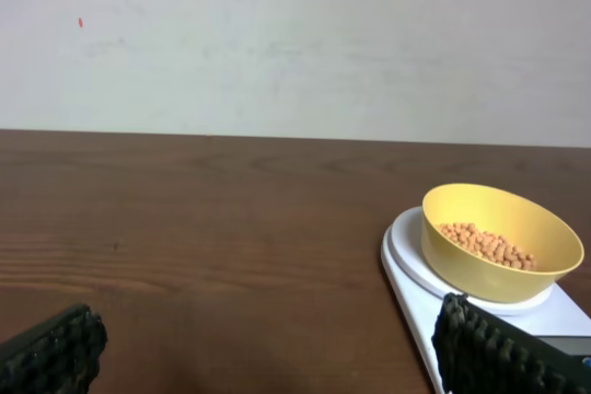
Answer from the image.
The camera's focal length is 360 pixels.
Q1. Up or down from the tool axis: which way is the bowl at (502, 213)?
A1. down

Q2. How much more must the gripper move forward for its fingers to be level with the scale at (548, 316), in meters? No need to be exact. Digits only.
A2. 0.15

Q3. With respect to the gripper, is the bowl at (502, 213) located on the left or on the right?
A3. right

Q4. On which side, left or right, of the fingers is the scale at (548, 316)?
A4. right

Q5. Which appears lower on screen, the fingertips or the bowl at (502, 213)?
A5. the fingertips

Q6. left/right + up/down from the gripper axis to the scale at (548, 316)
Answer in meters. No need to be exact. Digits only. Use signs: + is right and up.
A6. (0.23, -0.14)

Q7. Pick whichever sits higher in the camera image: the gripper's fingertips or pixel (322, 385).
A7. the gripper's fingertips

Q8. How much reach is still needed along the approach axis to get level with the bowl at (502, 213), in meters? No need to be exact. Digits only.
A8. 0.22

